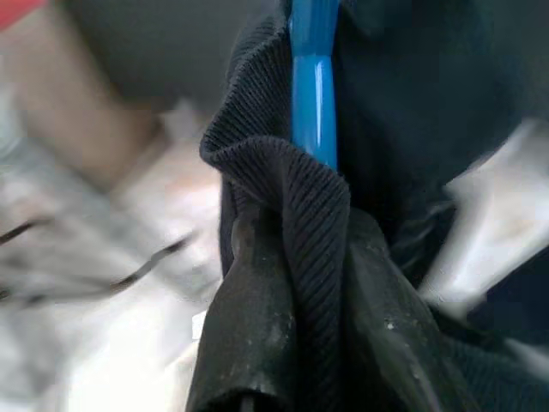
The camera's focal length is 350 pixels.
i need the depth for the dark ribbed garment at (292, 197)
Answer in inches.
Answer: I'd estimate 2.5 inches.
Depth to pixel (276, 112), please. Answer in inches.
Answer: Somewhere near 3.5 inches.
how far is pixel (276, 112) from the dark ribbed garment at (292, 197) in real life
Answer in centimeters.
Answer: 3.6 centimeters
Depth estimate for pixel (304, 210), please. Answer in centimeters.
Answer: Somewhere near 6.1 centimeters.
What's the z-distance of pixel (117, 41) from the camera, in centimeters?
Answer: Roughly 81.1 centimeters.
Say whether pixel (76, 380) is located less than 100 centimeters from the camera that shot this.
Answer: Yep
